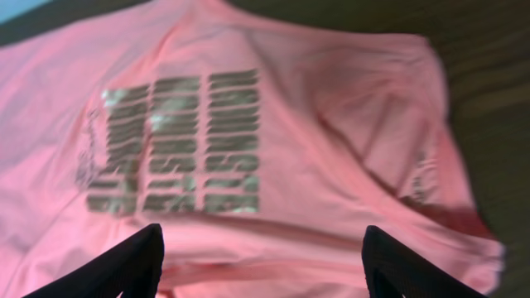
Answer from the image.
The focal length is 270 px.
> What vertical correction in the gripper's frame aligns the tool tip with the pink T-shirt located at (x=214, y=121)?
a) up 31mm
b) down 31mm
b) down 31mm
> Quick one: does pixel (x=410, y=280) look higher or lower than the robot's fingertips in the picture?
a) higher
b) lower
b) lower
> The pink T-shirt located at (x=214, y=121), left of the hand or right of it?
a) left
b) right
a) left
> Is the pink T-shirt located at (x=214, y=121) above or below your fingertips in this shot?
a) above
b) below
a) above
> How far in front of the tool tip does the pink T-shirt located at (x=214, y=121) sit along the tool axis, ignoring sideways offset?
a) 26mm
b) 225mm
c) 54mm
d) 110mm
b) 225mm
